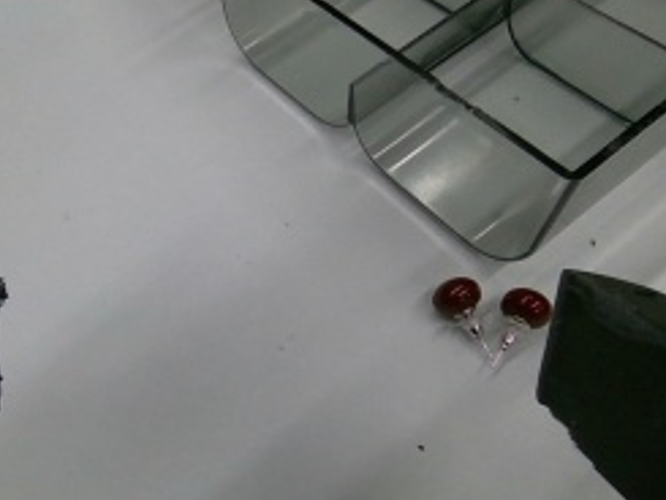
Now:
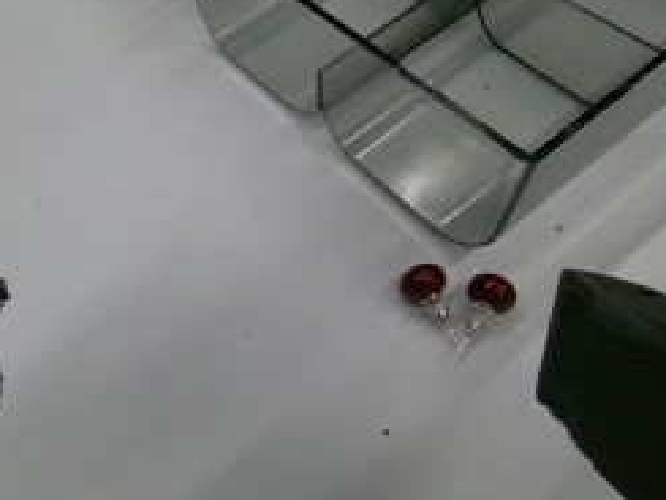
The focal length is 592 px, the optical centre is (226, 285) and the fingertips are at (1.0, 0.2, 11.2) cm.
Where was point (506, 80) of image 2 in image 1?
[536, 92]
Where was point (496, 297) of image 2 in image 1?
[530, 312]
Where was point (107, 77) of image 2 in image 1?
[133, 88]
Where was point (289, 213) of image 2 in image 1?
[319, 225]
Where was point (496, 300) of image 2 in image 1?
[530, 315]
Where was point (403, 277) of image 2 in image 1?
[437, 291]
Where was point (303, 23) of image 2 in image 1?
[331, 34]
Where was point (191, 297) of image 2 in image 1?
[219, 309]
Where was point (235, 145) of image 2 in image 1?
[263, 156]
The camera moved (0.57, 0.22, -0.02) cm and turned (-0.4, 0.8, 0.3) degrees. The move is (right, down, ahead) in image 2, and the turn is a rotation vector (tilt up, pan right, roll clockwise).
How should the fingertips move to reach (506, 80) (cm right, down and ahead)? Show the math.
Match in image 1: (536, 92)
Lens distortion: small
Corrected for the turn = (536, 92) rotated by (0.4, -0.8, -0.3) degrees = (525, 87)
Parallax in x = 525 - 506 = 19 px
Pixels from centre = 525 - 226 = 299 px
Depth = (focal length × move right - pixels from centre × move ahead) / parallax = (592 × 0.57 - 299 × (-0.02)) / 19 = (337.44 - (-5.98)) / 19 = 343.42 / 19 = 18.1 cm
Right of the camera = (x - centre x) × depth / focal length = (506 - 226) × 18.1 / 592 = 8.6 cm
Down from the camera = (y - centre y) × depth / focal length = (80 - 285) × 18.1 / 592 = -6.3 cm
Offset = (right, down, depth) - fingertips = (8.6, -6.3, 18.1) - (1.0, 0.2, 11.2) = (7.6, -6.5, 6.9) cm
Would the fingertips close on that exact spot? no
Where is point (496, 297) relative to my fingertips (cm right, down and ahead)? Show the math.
Match in image 1: (530, 312)
Lens distortion: small
Corrected for the turn = (530, 312) rotated by (0.4, -0.8, -0.3) degrees = (520, 306)
Parallax in x = 520 - 496 = 24 px
Pixels from centre = 520 - 226 = 294 px
Depth = (focal length × move right - pixels from centre × move ahead) / parallax = (592 × 0.57 - 294 × (-0.02)) / 24 = (337.44 - (-5.88)) / 24 = 343.32 / 24 = 14.3 cm
Right of the camera = (x - centre x) × depth / focal length = (496 - 226) × 14.3 / 592 = 6.5 cm
Down from the camera = (y - centre y) × depth / focal length = (297 - 285) × 14.3 / 592 = 0.3 cm
Offset = (right, down, depth) - fingertips = (6.5, 0.3, 14.3) - (1.0, 0.2, 11.2) = (5.5, 0.1, 3.1) cm
Would the fingertips close on that exact spot? no
